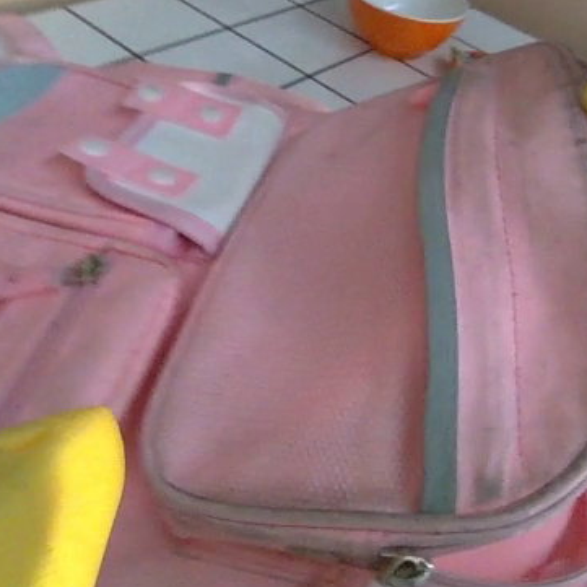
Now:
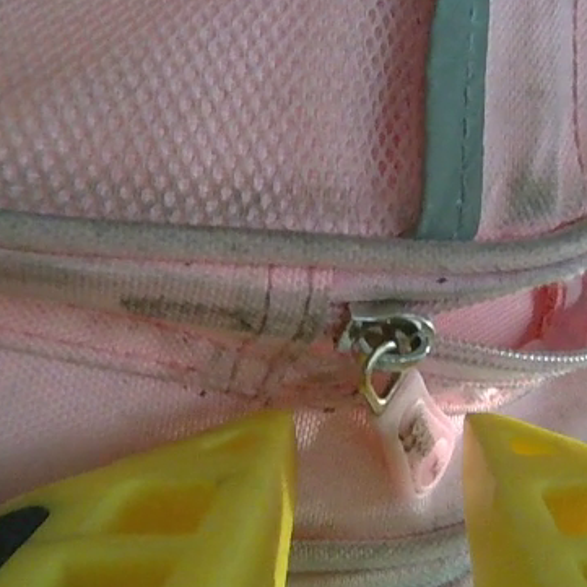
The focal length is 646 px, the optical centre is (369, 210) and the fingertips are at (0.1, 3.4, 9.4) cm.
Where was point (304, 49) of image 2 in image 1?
[368, 418]
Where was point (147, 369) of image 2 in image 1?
[308, 582]
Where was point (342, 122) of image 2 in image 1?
[385, 454]
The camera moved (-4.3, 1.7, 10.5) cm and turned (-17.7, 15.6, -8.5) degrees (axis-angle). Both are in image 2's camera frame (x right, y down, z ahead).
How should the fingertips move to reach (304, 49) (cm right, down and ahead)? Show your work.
Same point in image 1: (368, 418)
Lens distortion: small
Corrected for the turn = (368, 418) rotated by (17.7, -15.6, 8.5) degrees = (175, 200)
Parallax in y = 200 - 49 = 151 px
Pixels from centre = 200 - 210 = -10 px
Depth = (focal length * move down - pixels from centre * move ahead) / parallax = (646 * 1.7 - (-10) * 10.5) / 151 = (1098.2 - (-105)) / 151 = 1203.2 / 151 = 8.0 cm
Right of the camera = (x - centre x) * depth / focal length = (304 - 369) * 8.0 / 646 = -0.8 cm
Down from the camera = (y - centre y) * depth / focal length = (49 - 210) * 8.0 / 646 = -2.0 cm
From the fingertips = (right, down, depth) - fingertips = (-0.8, -2.0, 8.0) - (0.1, 3.4, 9.4) = (-0.9, -5.4, -1.4) cm
Between the fingers? no
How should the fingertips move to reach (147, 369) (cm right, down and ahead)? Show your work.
Same point in image 1: (308, 582)
Lens distortion: too large to triangulate
Estimated depth ≈ 8.8 cm
Right of the camera = (x - centre x) * depth / focal length = (147 - 369) * 8.8 / 646 = -3.0 cm
Down from the camera = (y - centre y) * depth / focal length = (369 - 210) * 8.8 / 646 = 2.2 cm
From the fingertips = (right, down, depth) - fingertips = (-3.0, 2.2, 8.8) - (0.1, 3.4, 9.4) = (-3.1, -1.2, -0.6) cm
Between the fingers? maybe
